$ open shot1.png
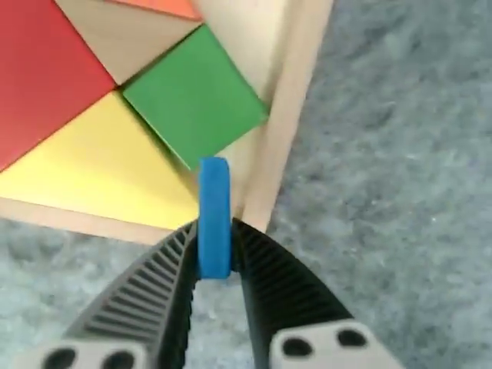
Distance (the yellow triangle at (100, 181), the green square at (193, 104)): 48 mm.
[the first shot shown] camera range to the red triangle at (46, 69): 117 mm.
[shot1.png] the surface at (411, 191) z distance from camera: 142 mm.
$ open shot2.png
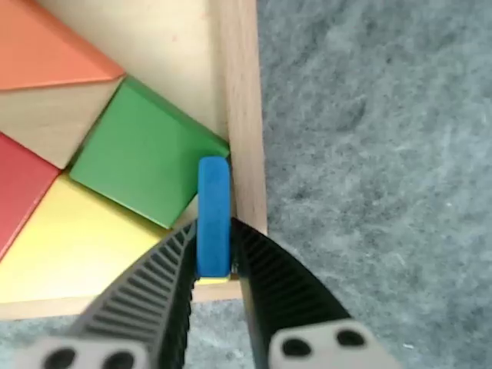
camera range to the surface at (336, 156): 119 mm.
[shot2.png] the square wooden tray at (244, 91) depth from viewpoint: 101 mm.
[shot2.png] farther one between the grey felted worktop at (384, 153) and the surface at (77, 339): The grey felted worktop at (384, 153).
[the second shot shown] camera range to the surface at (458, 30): 102 mm.
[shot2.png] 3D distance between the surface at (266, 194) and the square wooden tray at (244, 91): 40 mm.
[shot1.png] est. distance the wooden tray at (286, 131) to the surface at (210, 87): 31 mm.
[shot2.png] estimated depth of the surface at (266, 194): 126 mm.
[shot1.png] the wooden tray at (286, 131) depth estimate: 126 mm.
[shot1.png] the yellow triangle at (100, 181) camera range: 134 mm.
